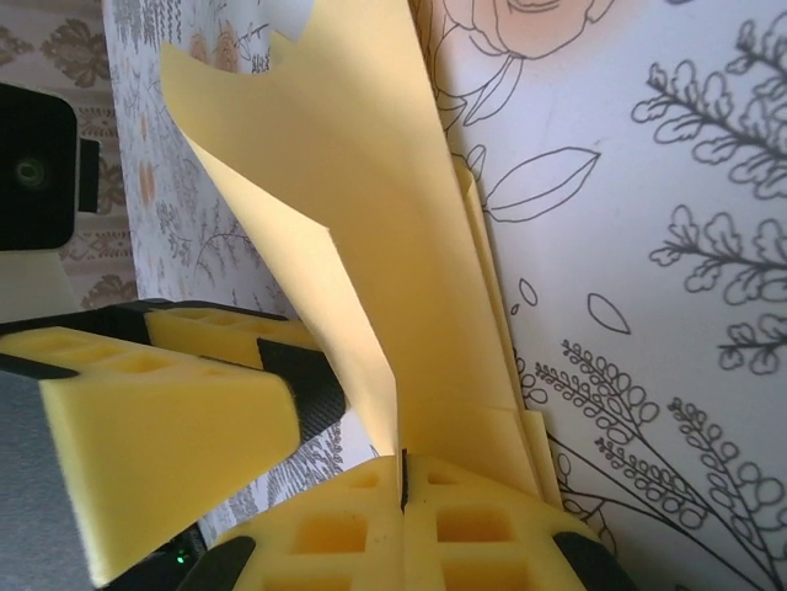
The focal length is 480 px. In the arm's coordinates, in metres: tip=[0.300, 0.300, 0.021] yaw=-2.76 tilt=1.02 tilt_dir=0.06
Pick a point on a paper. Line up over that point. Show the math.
Paper: pixel (348, 206)
Where the gripper would land: (439, 464)
Error right in the image ≈ -0.013 m
Error up in the image ≈ 0.053 m
Image right, in the arm's axes = (cos(yaw), sin(yaw)) = (cos(-2.76), sin(-2.76)) = (-0.928, -0.372)
Image up, in the arm's axes = (-sin(yaw), cos(yaw)) = (0.372, -0.928)
Move = error right * image right + error up * image up = -0.013 * (-0.928, -0.372) + 0.053 * (0.372, -0.928) = (0.032, -0.044) m
Goal = tip + move = (0.300, 0.300) + (0.032, -0.044) = (0.332, 0.256) m
Distance to move = sqrt(0.032^2 + (-0.044)^2) = 0.054 m
Lined up to begin with (within 0.02 m)? 0.054 >= 0.02, so no
